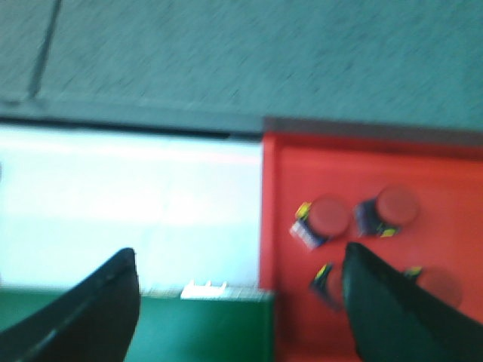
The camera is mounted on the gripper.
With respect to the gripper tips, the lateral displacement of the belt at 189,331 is 4 centimeters left.
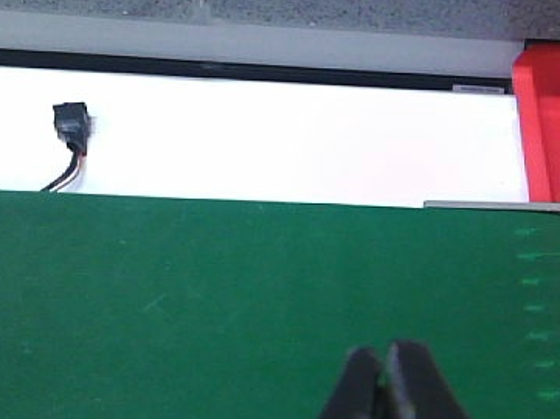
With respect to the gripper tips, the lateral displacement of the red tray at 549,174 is 11 centimeters right.
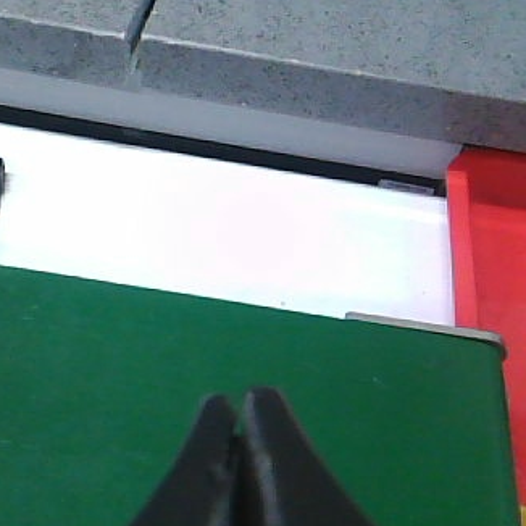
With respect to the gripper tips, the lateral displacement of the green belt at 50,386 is 9 centimeters left.
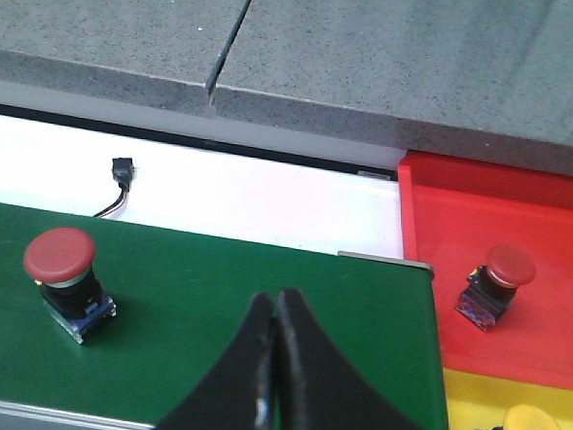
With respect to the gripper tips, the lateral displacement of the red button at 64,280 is 12 centimeters left.
